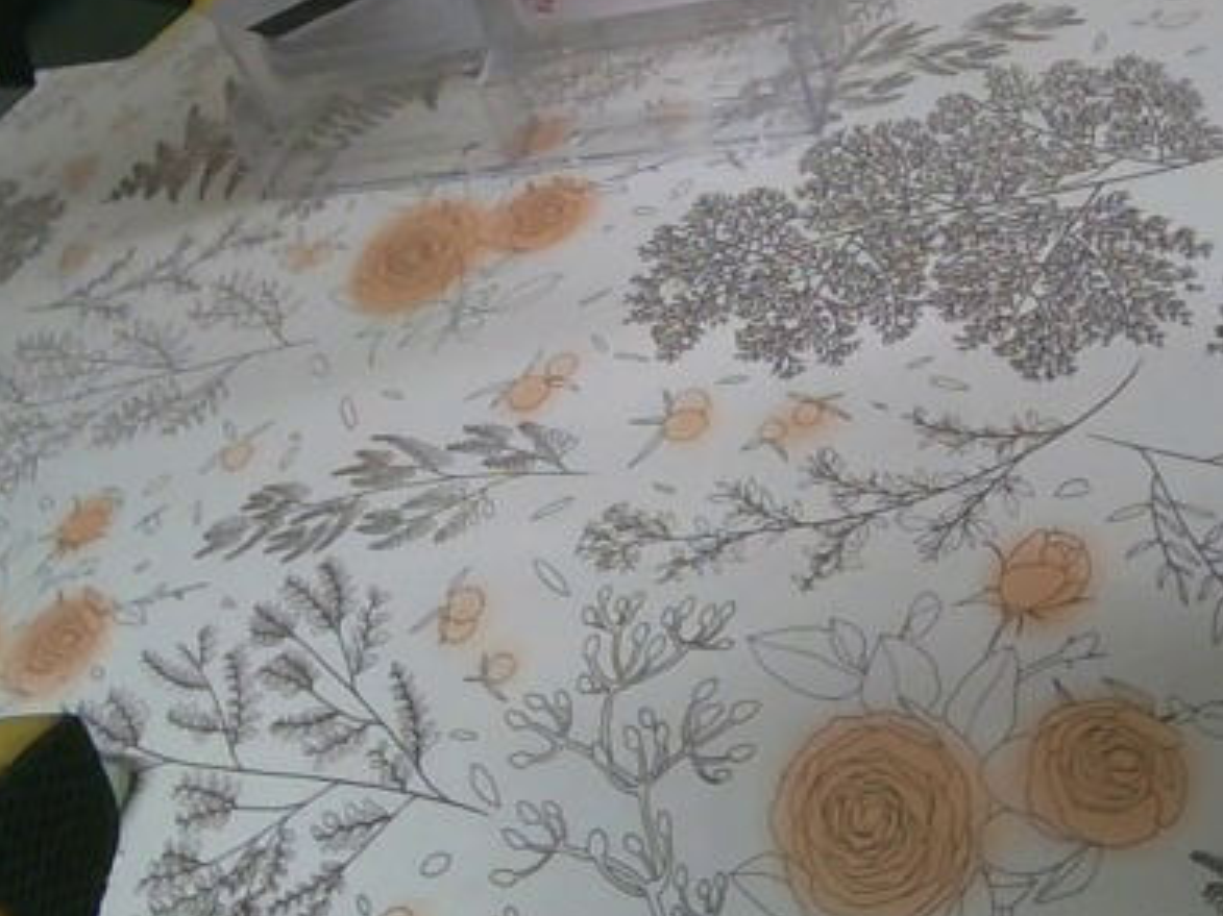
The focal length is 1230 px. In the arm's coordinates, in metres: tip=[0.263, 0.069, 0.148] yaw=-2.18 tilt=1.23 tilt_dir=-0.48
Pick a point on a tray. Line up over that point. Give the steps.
Tray: at (595, 82)
Spot straight below the gripper: below the picture
Offset right in the picture ≈ -0.080 m
Offset up in the picture ≈ 0.291 m
Picture right, in the arm's axes = (cos(yaw), sin(yaw)) = (cos(-2.18), sin(-2.18)) = (-0.572, -0.820)
Picture up, in the arm's axes = (-sin(yaw), cos(yaw)) = (0.820, -0.572)
Move = offset right · picture right + offset up · picture up = -0.080 · (-0.572, -0.820) + 0.291 · (0.820, -0.572) = (0.284, -0.101) m
New position = tip + move = (0.263, 0.069) + (0.284, -0.101) = (0.547, -0.032) m
Length of the move = √(0.284² + (-0.101)²) = 0.301 m
Lined up already (within 0.02 m)? 0.301 ≥ 0.02, so no
